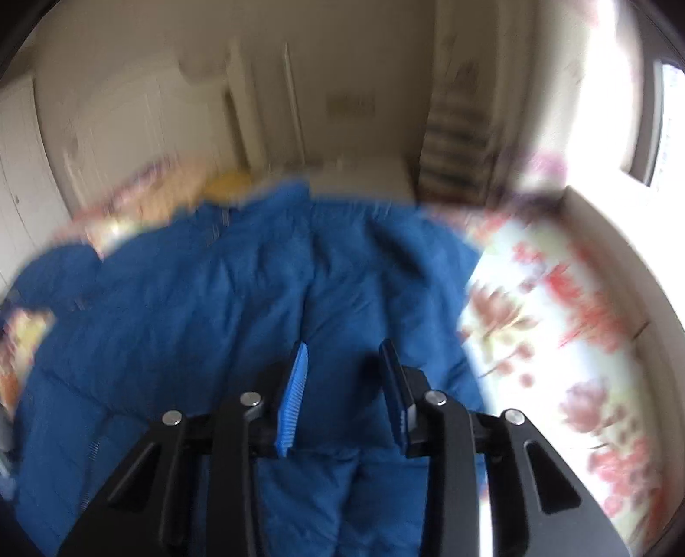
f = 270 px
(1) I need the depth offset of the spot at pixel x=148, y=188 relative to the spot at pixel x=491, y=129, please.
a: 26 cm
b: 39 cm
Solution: b
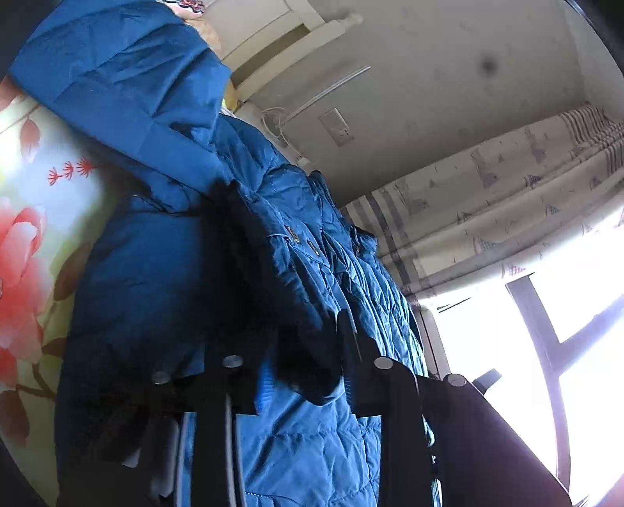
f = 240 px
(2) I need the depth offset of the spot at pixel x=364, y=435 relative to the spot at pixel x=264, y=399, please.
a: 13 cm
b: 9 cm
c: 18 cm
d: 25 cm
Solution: b
